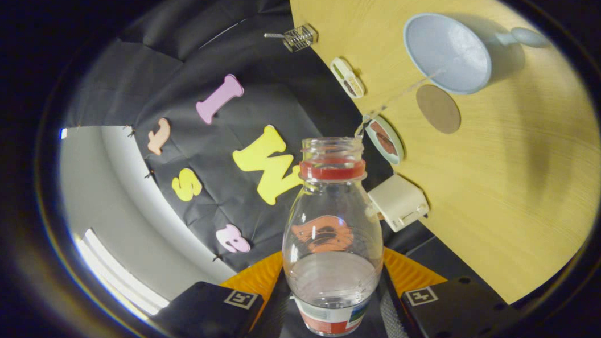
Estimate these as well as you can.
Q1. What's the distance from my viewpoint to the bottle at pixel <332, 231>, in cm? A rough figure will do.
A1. Estimated at 9 cm.

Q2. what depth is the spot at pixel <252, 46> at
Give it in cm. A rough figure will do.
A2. Looks like 68 cm.

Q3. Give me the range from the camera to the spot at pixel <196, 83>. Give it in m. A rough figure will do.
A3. About 0.74 m.

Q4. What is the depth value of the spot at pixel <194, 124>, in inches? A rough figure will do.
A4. Roughly 31 in.

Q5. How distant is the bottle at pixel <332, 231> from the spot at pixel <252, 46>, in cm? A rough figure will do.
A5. My estimate is 98 cm.

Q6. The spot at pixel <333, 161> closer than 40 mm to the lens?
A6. No

